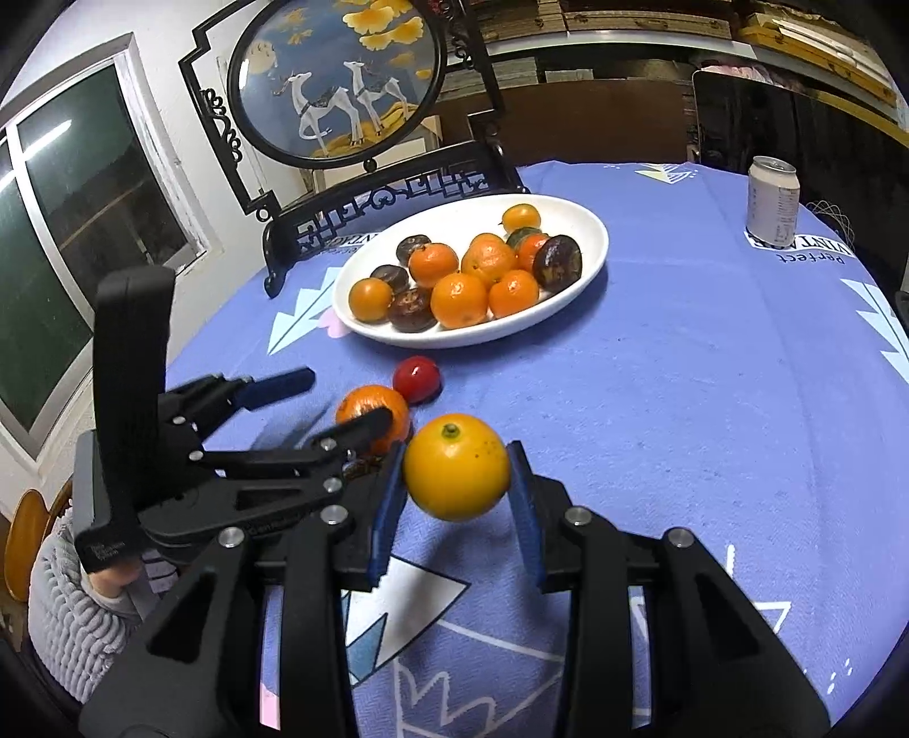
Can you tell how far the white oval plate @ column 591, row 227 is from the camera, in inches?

11.1 inches

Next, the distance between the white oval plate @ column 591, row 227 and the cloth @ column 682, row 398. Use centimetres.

17.9 centimetres

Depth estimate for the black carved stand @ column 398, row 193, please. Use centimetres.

45.8 centimetres

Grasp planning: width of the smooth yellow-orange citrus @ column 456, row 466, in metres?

0.033 metres

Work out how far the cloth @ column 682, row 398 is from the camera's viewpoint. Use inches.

6.9 inches

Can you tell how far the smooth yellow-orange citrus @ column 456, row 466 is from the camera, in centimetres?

9.7 centimetres

